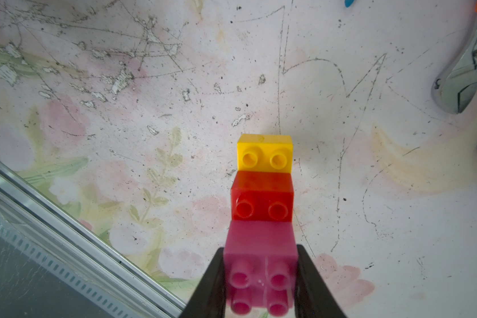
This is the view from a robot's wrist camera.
the red toy block near x=262, y=191 real width: 3.1 cm
